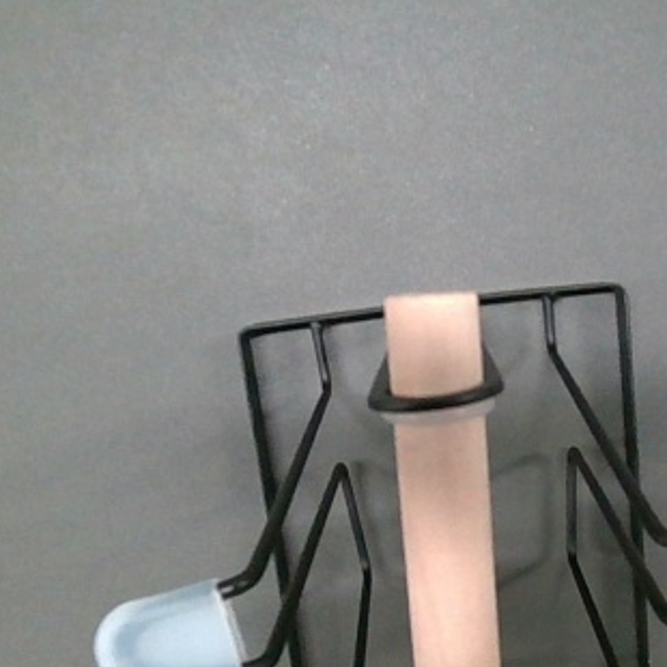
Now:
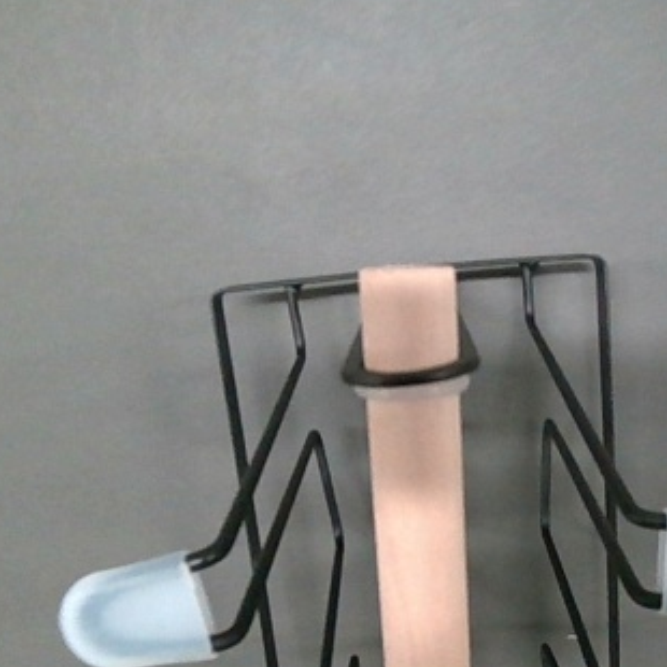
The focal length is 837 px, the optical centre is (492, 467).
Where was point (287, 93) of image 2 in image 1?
[274, 128]
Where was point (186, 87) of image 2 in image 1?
[168, 136]
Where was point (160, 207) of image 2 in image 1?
[155, 265]
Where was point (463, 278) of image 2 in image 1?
[485, 304]
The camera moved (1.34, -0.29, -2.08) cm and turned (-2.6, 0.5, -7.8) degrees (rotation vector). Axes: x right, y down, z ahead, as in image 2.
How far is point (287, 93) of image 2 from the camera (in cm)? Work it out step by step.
In image 1: (274, 128)
Lens distortion: small
Corrected for the turn = (274, 128) rotated by (2.6, -0.5, 7.8) degrees = (313, 54)
Disparity in y = 54 − 93 = -39 px
Pixels from centre = 54 − 467 = -413 px
Depth = (focal length × move down − pixels from centre × move ahead) ÷ disparity = (837 × (-0.29) − (-413) × (-2.08)) ÷ (-39) = (-242.73 − 859.04) ÷ (-39) = -1101.77 ÷ (-39) = 28.3 cm
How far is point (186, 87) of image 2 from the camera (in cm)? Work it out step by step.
In image 1: (168, 136)
Lens distortion: small
Corrected for the turn = (168, 136) rotated by (2.6, -0.5, 7.8) degrees = (205, 47)
Disparity in y = 47 − 87 = -40 px
Pixels from centre = 47 − 467 = -420 px
Depth = (focal length × move down − pixels from centre × move ahead) ÷ disparity = (837 × (-0.29) − (-420) × (-2.08)) ÷ (-40) = (-242.73 − 873.6) ÷ (-40) = -1116.33 ÷ (-40) = 27.9 cm
